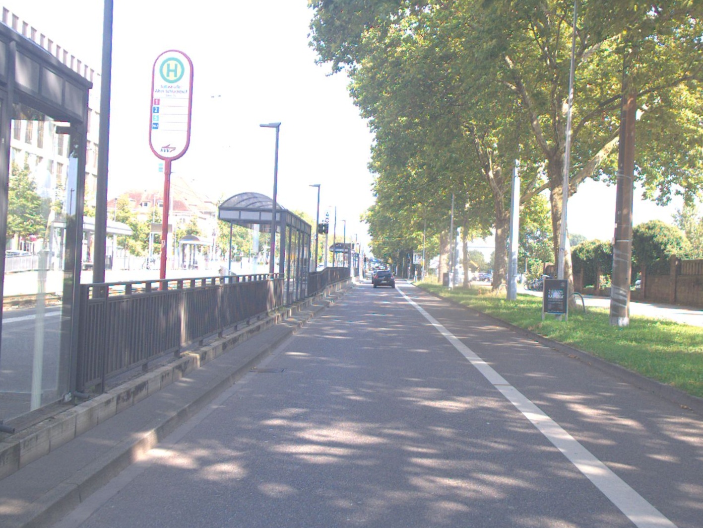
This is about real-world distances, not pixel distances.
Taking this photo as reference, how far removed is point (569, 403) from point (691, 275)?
3380 centimetres

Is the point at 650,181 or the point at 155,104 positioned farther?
the point at 650,181

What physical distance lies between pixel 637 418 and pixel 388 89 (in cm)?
2265

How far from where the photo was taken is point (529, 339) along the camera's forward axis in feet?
59.7

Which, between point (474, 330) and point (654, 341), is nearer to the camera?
point (654, 341)

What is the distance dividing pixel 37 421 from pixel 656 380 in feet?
25.8

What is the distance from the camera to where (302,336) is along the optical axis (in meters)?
18.6

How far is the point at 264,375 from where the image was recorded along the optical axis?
1189 centimetres

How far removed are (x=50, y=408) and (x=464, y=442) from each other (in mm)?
3504

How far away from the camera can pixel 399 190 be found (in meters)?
58.9

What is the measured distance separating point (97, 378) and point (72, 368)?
2.02 feet

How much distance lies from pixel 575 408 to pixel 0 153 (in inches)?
258

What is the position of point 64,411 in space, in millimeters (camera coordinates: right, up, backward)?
(-2313, -1129, -6527)

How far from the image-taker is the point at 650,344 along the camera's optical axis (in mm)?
15540

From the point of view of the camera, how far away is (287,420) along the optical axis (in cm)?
820

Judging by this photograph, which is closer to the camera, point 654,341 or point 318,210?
point 654,341

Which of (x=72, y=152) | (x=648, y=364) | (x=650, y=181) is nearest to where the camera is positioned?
(x=72, y=152)

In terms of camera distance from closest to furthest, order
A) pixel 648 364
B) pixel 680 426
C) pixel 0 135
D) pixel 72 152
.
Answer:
pixel 0 135 < pixel 72 152 < pixel 680 426 < pixel 648 364

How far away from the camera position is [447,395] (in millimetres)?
9731

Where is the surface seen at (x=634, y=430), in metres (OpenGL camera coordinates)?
(2.78, -1.56, -7.80)

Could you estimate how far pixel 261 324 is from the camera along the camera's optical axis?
16.9m

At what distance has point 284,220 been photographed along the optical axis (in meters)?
21.7

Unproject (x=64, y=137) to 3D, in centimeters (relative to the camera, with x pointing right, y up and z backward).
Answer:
(-235, 99, -663)
